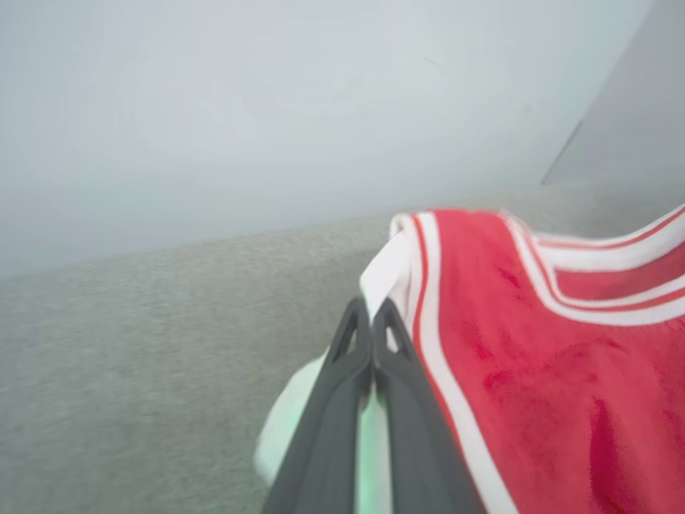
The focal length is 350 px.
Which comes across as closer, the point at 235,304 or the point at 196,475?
the point at 196,475

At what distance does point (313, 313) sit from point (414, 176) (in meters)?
0.251

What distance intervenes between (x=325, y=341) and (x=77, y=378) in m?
0.125

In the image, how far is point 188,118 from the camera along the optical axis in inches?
11.86

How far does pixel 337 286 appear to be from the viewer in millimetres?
226

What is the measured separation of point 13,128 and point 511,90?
42.2cm

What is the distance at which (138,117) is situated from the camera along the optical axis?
0.962 ft

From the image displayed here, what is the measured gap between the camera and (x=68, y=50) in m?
0.243

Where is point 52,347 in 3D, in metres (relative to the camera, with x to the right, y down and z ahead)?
(-0.154, 0.048, 0.200)

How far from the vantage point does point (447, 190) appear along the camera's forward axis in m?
0.441

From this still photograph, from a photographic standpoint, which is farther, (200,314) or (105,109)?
(105,109)

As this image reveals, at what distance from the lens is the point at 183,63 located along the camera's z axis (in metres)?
0.264

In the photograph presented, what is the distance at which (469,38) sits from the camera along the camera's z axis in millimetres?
282

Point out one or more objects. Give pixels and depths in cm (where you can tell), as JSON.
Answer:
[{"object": "pale wall", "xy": [207, 108], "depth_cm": 29.6}, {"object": "garment", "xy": [599, 399]}]

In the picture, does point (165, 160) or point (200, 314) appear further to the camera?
point (165, 160)

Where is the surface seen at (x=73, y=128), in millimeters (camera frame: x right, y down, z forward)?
(-211, -101, 290)

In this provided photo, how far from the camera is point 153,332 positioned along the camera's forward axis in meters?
0.206

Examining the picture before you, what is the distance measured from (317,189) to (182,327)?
22.8 cm
